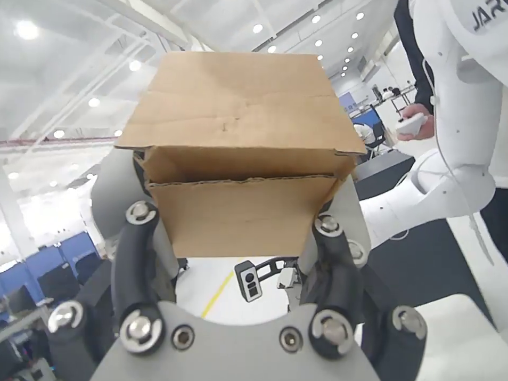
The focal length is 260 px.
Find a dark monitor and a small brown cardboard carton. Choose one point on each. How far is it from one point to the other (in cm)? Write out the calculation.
Dark monitor: pixel (59, 285), depth ≈ 261.6 cm
Small brown cardboard carton: pixel (248, 142), depth ≈ 8.4 cm
Offset across the image ≈ 232.3 cm
Depth offset = 261.6 - 8.4 = 253.2 cm
Total distance = √(offset across the image² + depth offset²) = √(232.3² + 253.2²) = 343.6 cm
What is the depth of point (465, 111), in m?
0.368
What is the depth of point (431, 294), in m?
1.078
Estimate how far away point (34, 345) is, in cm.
256.1
